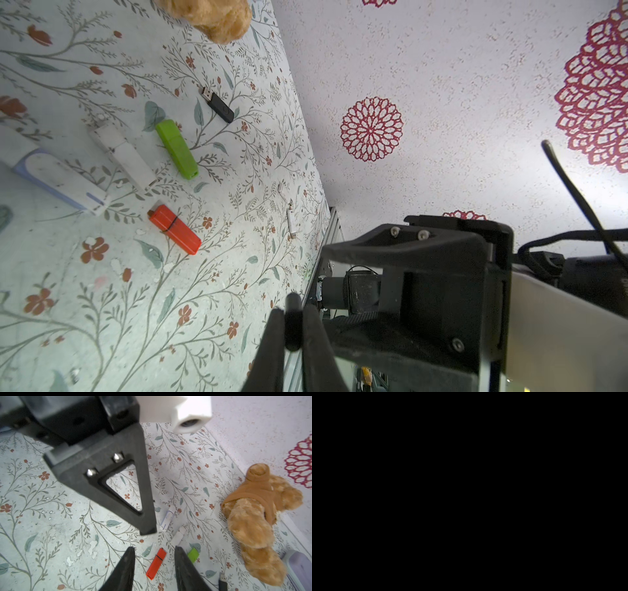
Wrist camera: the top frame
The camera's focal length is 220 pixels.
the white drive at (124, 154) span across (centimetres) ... 1.8
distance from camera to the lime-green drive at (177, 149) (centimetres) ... 21.2
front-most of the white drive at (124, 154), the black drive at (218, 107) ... white drive
